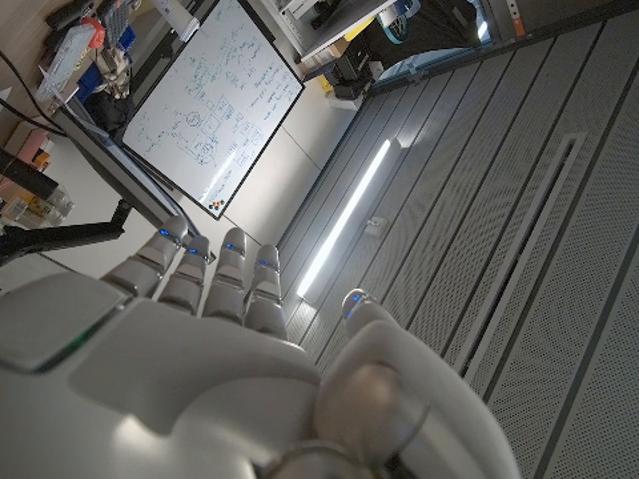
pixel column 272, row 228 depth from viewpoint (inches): 99.5
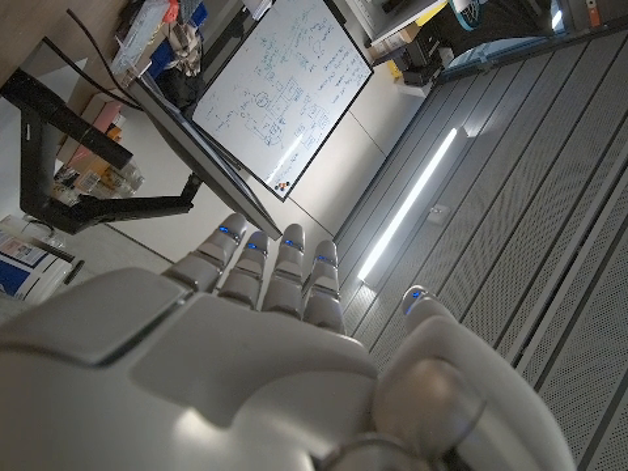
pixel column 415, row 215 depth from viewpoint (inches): 77.0
